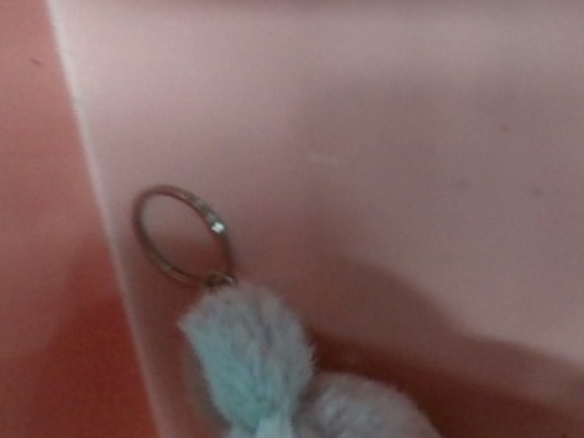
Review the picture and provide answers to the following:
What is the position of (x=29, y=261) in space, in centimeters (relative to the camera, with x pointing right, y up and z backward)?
(-5.2, -0.9, -15.4)

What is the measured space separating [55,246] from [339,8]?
0.269 feet

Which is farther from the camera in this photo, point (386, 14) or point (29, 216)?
point (29, 216)

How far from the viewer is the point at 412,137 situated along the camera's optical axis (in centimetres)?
11.8

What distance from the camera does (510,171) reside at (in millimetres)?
113

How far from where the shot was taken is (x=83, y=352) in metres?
0.173

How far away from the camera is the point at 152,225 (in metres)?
0.159

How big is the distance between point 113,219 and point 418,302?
0.070 m

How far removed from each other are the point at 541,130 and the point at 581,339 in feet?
0.134

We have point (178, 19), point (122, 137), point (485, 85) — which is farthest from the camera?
point (122, 137)

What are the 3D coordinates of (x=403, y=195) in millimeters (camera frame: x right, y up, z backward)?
(20, 4, -125)

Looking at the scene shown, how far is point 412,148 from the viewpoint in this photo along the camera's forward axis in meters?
0.119

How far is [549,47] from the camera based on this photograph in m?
0.100

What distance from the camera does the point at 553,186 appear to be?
11.0 cm

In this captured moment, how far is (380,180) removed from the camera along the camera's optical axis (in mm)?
126

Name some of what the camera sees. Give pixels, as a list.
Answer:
- metal key ring (178,234)

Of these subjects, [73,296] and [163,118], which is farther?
[73,296]

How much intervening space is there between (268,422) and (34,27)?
8.4 centimetres
